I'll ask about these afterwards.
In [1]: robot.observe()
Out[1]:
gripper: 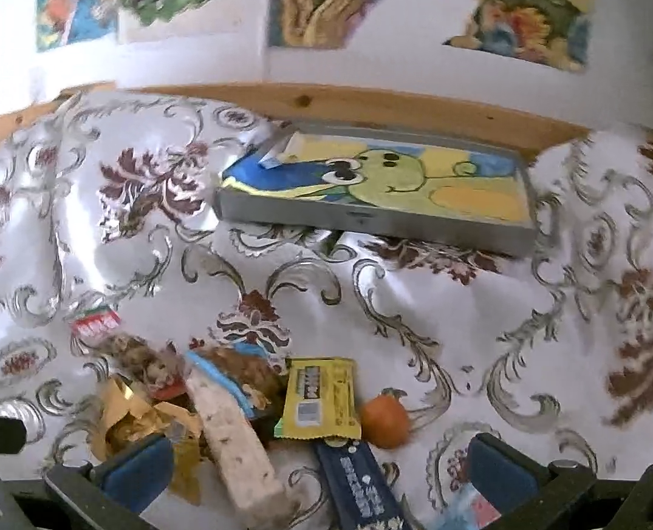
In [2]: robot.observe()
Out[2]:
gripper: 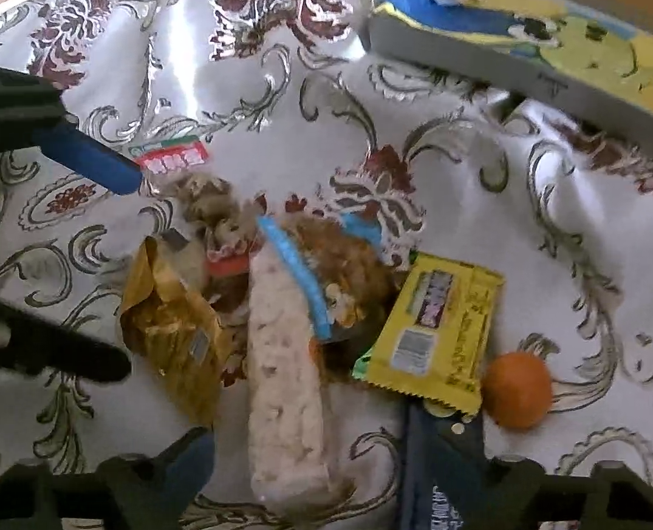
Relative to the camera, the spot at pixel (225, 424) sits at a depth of 192 mm.
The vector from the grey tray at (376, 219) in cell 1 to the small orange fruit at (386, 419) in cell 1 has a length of 226 mm.
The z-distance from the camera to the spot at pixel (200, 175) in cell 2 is 302 mm.
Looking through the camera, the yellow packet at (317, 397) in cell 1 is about 317 mm away.
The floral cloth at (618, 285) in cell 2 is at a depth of 230 mm.
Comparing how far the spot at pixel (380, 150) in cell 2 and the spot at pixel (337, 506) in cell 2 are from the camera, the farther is the spot at pixel (380, 150) in cell 2.
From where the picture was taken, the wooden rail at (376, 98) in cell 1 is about 659 mm away.
